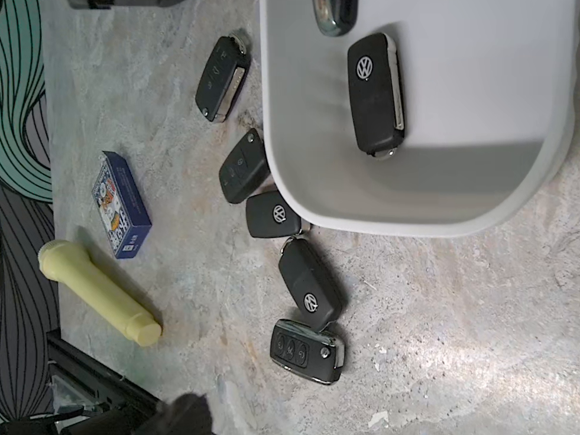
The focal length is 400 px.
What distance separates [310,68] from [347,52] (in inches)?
1.00

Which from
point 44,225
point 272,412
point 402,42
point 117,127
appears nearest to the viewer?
point 402,42

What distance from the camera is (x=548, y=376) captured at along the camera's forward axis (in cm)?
17.6

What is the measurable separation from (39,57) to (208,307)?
52.2 centimetres

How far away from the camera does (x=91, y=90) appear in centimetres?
59.2

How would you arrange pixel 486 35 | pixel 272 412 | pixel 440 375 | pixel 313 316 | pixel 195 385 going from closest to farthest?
pixel 486 35 → pixel 440 375 → pixel 313 316 → pixel 272 412 → pixel 195 385

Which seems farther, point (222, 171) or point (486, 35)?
point (222, 171)

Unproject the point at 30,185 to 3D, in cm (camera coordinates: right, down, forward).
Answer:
(-37.7, -4.3, 75.3)

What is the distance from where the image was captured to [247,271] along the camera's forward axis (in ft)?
1.190

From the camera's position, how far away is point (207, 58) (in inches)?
16.18

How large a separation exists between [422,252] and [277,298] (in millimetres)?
140

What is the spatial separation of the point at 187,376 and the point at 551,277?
0.360 m

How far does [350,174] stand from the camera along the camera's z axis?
0.856 ft

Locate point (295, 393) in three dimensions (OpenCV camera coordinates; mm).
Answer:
(6, 129, 318)

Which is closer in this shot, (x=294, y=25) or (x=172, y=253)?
(x=294, y=25)

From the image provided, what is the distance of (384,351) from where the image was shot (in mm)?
256

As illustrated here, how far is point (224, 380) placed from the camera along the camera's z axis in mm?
385

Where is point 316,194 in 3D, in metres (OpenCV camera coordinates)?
(0.017, -0.012, 0.241)

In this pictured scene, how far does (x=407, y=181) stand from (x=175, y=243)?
0.277m

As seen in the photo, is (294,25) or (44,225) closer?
(294,25)

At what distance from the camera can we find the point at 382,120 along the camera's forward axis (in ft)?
0.790

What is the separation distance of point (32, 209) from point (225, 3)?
1.711 feet

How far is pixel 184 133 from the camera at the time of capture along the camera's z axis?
1.438 feet
